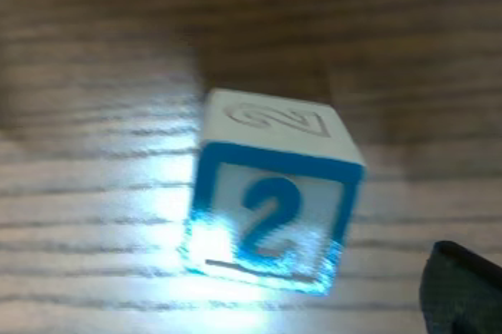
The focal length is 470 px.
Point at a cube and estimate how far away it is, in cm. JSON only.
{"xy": [280, 172], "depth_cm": 8.2}
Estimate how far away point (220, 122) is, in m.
0.09
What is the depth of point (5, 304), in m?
0.14
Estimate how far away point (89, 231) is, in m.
0.13
